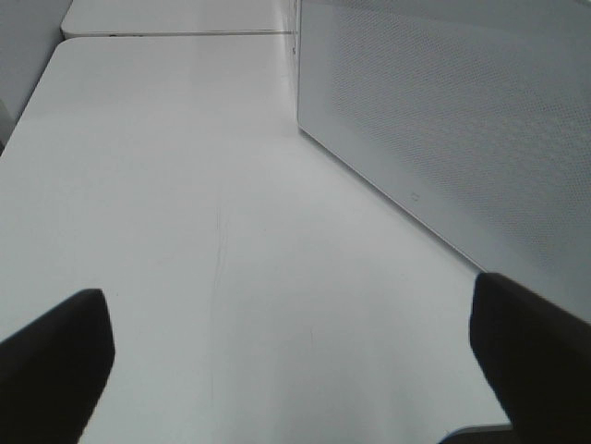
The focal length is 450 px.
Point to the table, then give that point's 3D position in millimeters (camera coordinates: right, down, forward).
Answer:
[165, 185], at (-136, -17, 486)

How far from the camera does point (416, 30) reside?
34.4cm

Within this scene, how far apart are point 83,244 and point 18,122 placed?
22.3cm

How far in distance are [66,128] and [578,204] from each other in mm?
527

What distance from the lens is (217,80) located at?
0.61 meters

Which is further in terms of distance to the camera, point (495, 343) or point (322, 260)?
point (322, 260)

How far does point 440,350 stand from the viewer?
367mm

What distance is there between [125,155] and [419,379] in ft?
1.25

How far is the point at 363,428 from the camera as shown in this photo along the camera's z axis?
329 millimetres

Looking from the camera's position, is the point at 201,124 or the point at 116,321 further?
the point at 201,124

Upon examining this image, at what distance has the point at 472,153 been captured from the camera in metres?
0.36

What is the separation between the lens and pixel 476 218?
15.26 inches

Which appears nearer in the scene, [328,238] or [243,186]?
[328,238]

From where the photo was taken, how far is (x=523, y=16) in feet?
0.91

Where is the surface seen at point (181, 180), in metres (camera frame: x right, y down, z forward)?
(-0.121, -0.023, 0.491)

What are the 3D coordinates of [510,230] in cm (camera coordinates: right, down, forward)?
(17.1, 2.3, 36.4)

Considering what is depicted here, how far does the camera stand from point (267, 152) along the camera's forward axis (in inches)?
20.44

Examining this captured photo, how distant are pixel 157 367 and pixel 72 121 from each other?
340 mm
